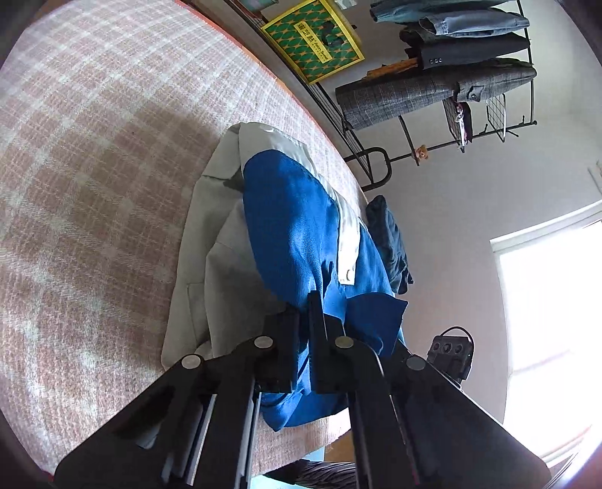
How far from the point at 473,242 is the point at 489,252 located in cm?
12.5

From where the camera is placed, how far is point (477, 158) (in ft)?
4.165

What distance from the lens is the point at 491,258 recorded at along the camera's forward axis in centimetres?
104.5

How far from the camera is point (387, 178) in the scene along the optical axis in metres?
1.255

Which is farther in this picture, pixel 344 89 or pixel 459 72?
pixel 344 89

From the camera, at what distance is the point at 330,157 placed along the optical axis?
0.521 metres

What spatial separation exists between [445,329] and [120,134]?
57.93 inches

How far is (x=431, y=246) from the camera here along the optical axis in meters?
1.286

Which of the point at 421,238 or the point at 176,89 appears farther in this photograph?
the point at 421,238

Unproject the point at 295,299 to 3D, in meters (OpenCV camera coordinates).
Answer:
(-0.003, 0.029, 0.107)

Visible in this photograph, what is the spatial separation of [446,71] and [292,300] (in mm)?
973

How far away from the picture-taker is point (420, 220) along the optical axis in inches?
54.84

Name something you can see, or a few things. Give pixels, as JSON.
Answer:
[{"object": "blue-and-grey cloth jacket", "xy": [285, 225]}, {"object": "pink checked bed cover", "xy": [94, 169]}]

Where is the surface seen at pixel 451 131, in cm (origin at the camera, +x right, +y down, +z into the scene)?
(90.5, -64.3, 108.4)

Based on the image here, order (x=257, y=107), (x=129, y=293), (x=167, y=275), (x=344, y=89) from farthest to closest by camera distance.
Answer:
(x=344, y=89) → (x=257, y=107) → (x=167, y=275) → (x=129, y=293)

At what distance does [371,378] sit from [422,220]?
1.542 meters

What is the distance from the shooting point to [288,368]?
0.070m

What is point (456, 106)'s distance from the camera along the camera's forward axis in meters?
0.797
